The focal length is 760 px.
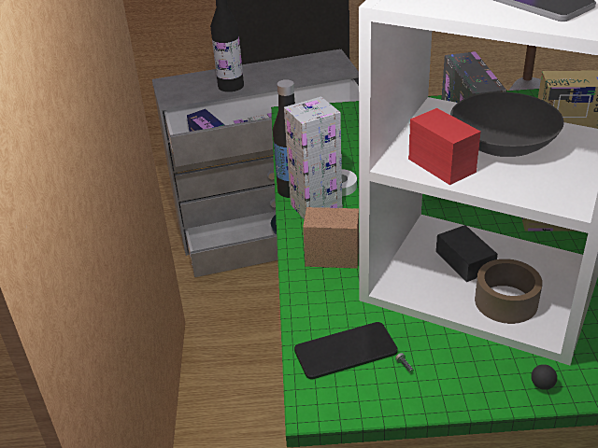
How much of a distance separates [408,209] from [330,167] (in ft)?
0.54

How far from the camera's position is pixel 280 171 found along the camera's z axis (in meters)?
1.45

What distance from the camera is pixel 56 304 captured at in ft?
3.38

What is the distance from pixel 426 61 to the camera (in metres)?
1.19

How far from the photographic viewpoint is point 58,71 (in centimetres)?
111.5

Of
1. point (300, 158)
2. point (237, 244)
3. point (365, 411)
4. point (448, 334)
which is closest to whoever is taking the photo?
point (365, 411)

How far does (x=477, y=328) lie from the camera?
115.5 centimetres

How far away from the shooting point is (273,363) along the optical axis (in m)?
2.06

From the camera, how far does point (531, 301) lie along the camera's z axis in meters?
1.14

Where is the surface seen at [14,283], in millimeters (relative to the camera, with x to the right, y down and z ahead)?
(-330, 69, 882)

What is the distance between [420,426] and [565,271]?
1.305 feet

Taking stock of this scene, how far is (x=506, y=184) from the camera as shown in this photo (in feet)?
3.40

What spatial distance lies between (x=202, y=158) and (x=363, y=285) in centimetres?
97.8

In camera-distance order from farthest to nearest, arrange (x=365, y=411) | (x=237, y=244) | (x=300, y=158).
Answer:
(x=237, y=244) > (x=300, y=158) > (x=365, y=411)

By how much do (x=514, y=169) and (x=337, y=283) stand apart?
0.36 meters

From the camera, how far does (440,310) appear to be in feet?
3.90

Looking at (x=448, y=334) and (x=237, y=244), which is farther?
(x=237, y=244)

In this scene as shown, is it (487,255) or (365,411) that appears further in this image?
(487,255)

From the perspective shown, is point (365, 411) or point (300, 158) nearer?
point (365, 411)

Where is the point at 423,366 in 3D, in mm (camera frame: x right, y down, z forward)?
(184, 210, 1121)

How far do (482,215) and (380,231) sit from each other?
29.9 cm

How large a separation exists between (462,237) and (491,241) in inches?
3.11

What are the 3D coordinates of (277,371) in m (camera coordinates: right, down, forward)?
(-0.056, 0.394, 2.035)
